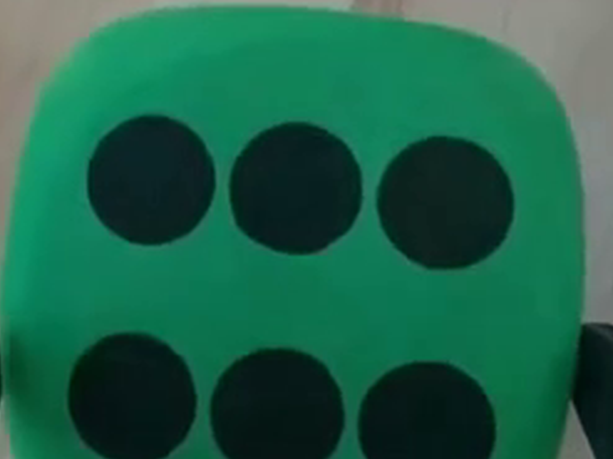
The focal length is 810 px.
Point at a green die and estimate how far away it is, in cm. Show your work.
Pixel: (294, 289)
Edges: (7, 261), (576, 332)
Size in pixels = sqrt((576 - 7)^2 + (332 - 261)^2) = 573 px
Physical size: about 7.5 cm
Distance = focal length * physical size / size in pixels = 810 * 7.5 / 573 = 10.6 cm
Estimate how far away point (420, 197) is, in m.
0.101
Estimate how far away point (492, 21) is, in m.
0.180
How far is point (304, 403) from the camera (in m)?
0.101
